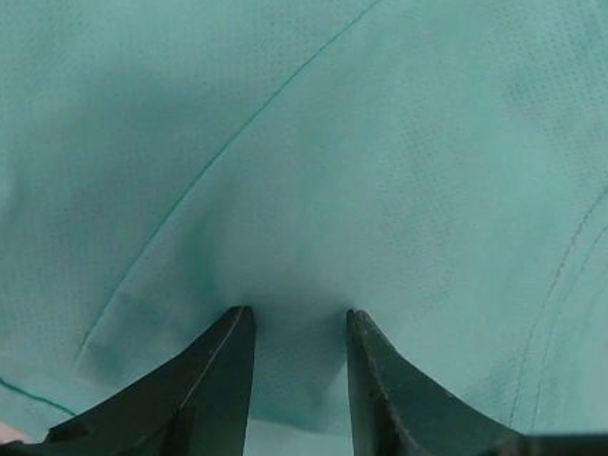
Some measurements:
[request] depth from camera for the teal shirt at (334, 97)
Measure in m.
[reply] 0.134 meters.
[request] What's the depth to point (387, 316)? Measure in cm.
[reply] 15.9 centimeters, roughly.
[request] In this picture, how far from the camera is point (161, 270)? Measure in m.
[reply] Looks like 0.145 meters.
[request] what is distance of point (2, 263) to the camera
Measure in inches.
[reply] Roughly 5.5 inches from the viewpoint.
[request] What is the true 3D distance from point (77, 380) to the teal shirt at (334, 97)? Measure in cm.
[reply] Close to 10.3 centimeters.
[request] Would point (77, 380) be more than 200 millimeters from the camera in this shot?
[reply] No
